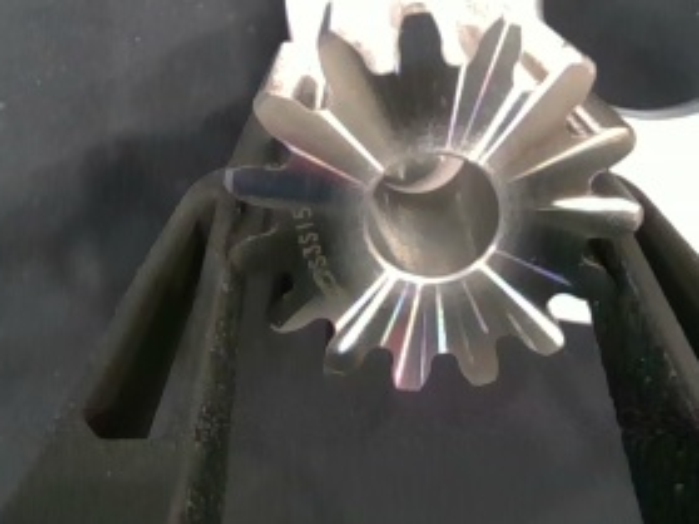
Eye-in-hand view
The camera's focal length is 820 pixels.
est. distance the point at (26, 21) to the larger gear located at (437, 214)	9.1cm
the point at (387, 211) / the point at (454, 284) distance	1.2cm
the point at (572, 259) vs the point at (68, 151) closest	the point at (572, 259)
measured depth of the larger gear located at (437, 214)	10.5cm
